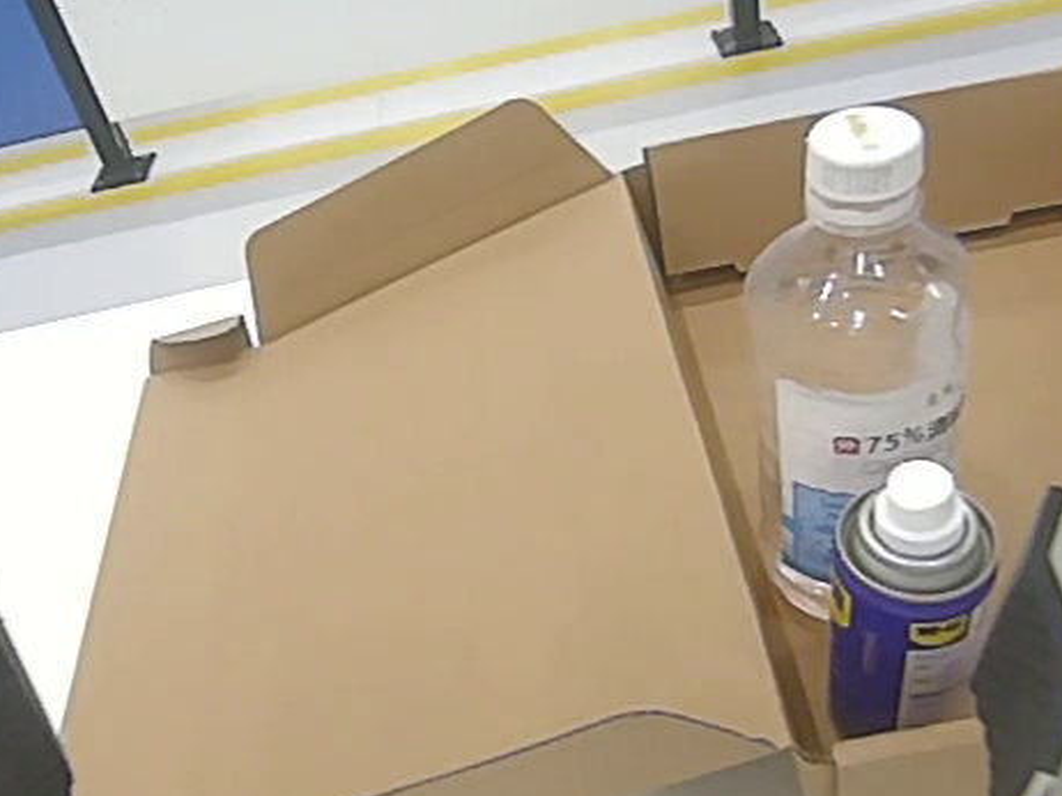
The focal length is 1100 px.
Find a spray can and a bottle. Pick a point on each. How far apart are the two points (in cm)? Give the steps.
Spray can: at (913, 548), depth ~ 29.3 cm
Bottle: at (860, 295), depth ~ 30.8 cm
Difference across the image ~ 7.0 cm
Depth difference = 30.8 - 29.3 = 1.5 cm
Straight-line distance = sqrt(difference across the image**2 + depth difference**2) = sqrt(7.0**2 + 1.5**2) = 7.2 cm
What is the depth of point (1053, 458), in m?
0.429
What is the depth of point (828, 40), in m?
2.287
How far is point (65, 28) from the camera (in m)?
2.376
